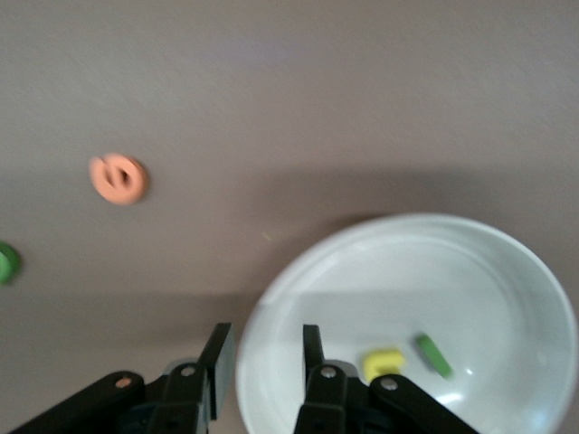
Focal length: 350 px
In this picture, how far from the camera is the beige plate located at (506, 271)? Round it. Answer in a sentence. It's 20 cm away.
Report the depth value at the spot at pixel (143, 159). Round it. Tell me briefly. About 19 cm from the camera.
How far from the camera would you say the spot at pixel (99, 258) is? Round it. Tell me briefly. Estimated at 21 cm.
Not the pixel distance, the real one: how far is the spot at pixel (143, 159) from the beige plate located at (506, 271)? Round it. Tell me briefly. ~22 cm
How far apart are the spot at pixel (523, 399) and the spot at pixel (558, 131) in real space, point to point? Round it. Answer in a sentence. It comes to 17 cm.
